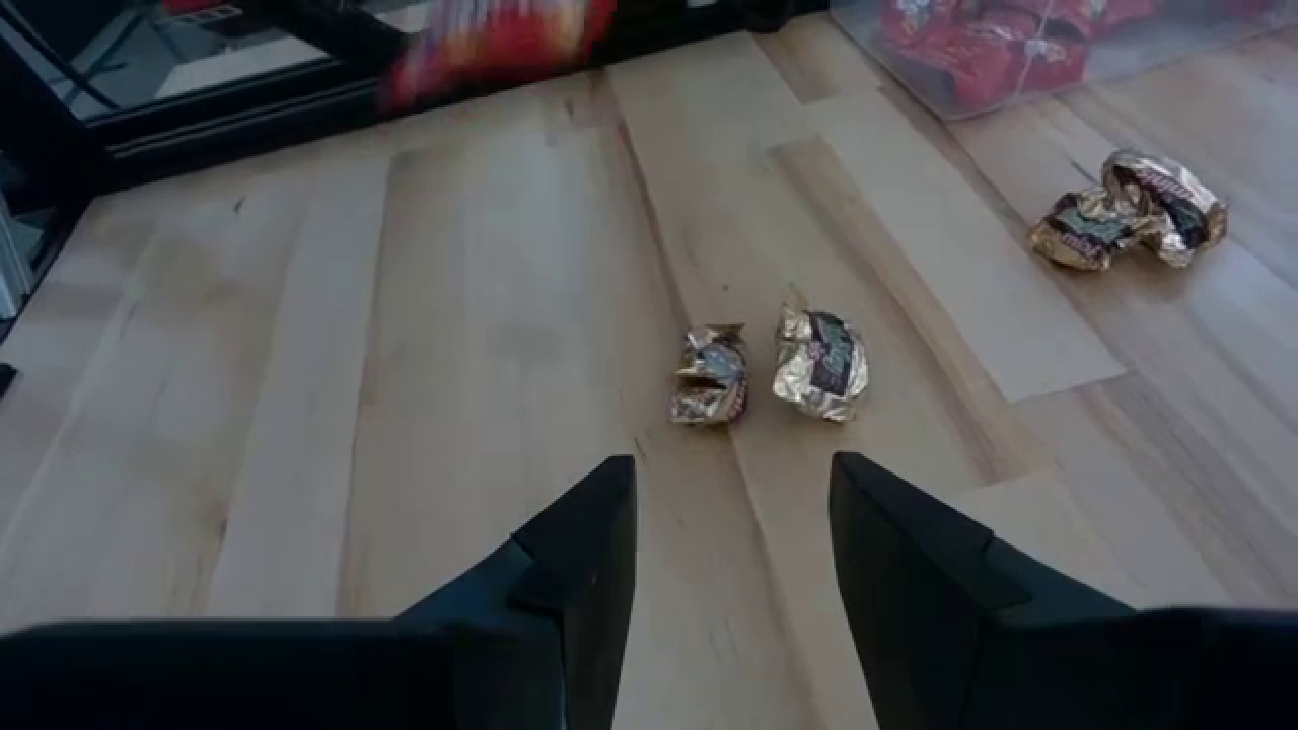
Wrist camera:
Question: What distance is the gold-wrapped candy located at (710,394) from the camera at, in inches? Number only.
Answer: 8.9

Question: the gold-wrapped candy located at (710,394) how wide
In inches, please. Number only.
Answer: 1.0

